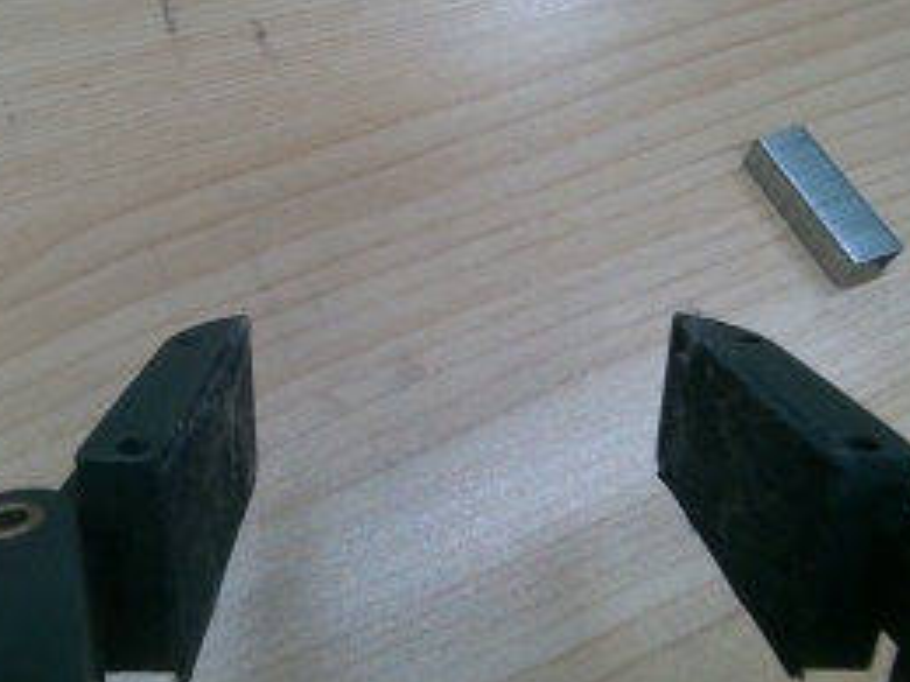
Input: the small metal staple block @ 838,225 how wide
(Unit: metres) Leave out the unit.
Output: 0.014
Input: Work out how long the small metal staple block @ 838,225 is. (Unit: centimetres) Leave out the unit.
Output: 3.8
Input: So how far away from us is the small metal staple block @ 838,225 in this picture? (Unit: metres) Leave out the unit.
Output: 0.155
